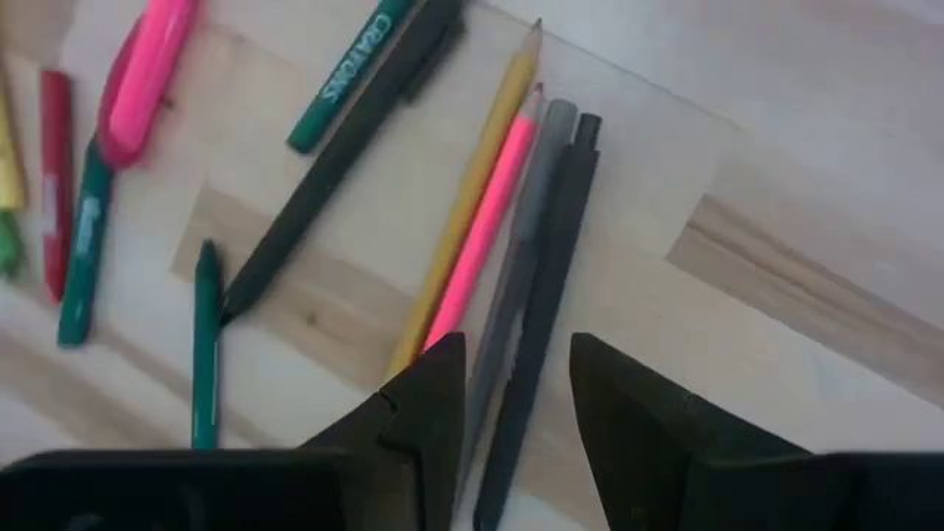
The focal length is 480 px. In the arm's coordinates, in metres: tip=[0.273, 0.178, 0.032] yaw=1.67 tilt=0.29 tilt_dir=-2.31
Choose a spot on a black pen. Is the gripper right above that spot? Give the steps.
Black pen: at (543, 303)
Going straight down, the gripper lands at: (535, 311)
Gap right in the image ≈ 0.002 m
Gap up in the image ≈ 0.003 m
Image right, in the arm's axes = (cos(yaw), sin(yaw)) = (cos(1.67), sin(1.67)) = (-0.099, 0.995)
Image up, in the arm's axes = (-sin(yaw), cos(yaw)) = (-0.995, -0.099)
Move = gap right × image right + gap up × image up = 0.002 × (-0.099, 0.995) + 0.003 × (-0.995, -0.099) = (-0.003, 0.002) m
Target = tip + move = (0.273, 0.178) + (-0.003, 0.002) = (0.270, 0.180) m
Length of the move = √((-0.003)² + 0.002²) = 0.004 m
Lined up (within 0.02 m)? 0.004 < 0.02, so yes
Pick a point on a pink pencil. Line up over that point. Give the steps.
Pink pencil: at (480, 236)
Going straight down, the gripper lands at: (535, 311)
Gap right in the image ≈ -0.018 m
Gap up in the image ≈ 0.023 m
Image right, in the arm's axes = (cos(yaw), sin(yaw)) = (cos(1.67), sin(1.67)) = (-0.099, 0.995)
Image up, in the arm's axes = (-sin(yaw), cos(yaw)) = (-0.995, -0.099)
Move = gap right × image right + gap up × image up = -0.018 × (-0.099, 0.995) + 0.023 × (-0.995, -0.099) = (-0.021, -0.020) m
Target = tip + move = (0.273, 0.178) + (-0.021, -0.020) = (0.252, 0.158) m
Length of the move = √((-0.021)² + (-0.020)²) = 0.029 m
Already lined up (within 0.02 m)? 0.029 ≥ 0.02, so no
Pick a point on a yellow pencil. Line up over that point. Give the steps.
Yellow pencil: at (469, 192)
Going straight down, the gripper lands at: (535, 311)
Gap right in the image ≈ -0.022 m
Gap up in the image ≈ 0.036 m
Image right, in the arm's axes = (cos(yaw), sin(yaw)) = (cos(1.67), sin(1.67)) = (-0.099, 0.995)
Image up, in the arm's axes = (-sin(yaw), cos(yaw)) = (-0.995, -0.099)
Move = gap right × image right + gap up × image up = -0.022 × (-0.099, 0.995) + 0.036 × (-0.995, -0.099) = (-0.034, -0.025) m
Target = tip + move = (0.273, 0.178) + (-0.034, -0.025) = (0.239, 0.153) m
Length of the move = √((-0.034)² + (-0.025)²) = 0.042 m
Already lined up (within 0.02 m)? 0.042 ≥ 0.02, so no
